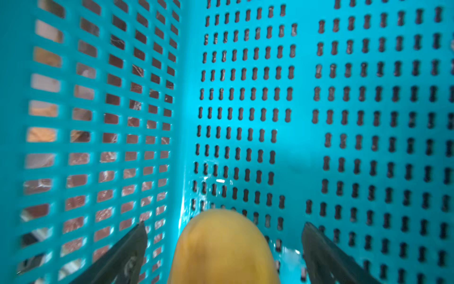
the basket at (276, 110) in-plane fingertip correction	Right: 0.04m and up: 0.05m.
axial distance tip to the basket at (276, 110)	0.06m.
